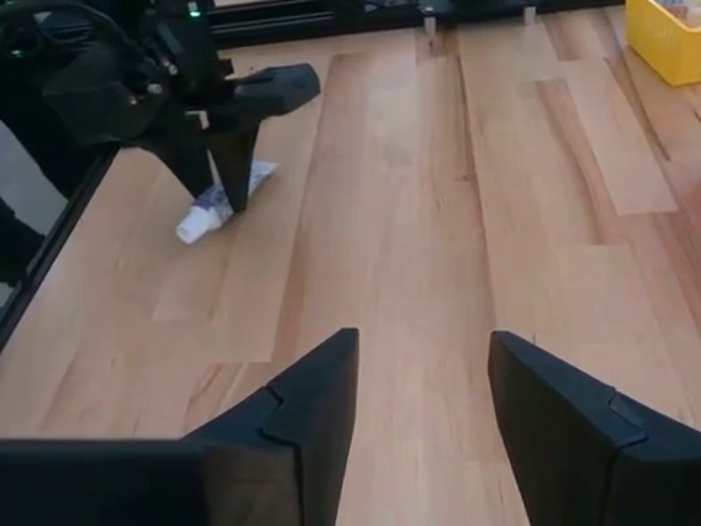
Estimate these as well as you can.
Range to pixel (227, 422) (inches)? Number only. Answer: 2.6
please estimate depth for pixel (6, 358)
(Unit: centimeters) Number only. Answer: 33.4
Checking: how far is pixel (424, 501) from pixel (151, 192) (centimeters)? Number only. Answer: 33.4
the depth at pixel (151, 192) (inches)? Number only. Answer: 16.6
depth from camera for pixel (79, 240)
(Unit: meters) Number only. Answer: 0.397
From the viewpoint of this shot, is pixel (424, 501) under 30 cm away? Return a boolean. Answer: true
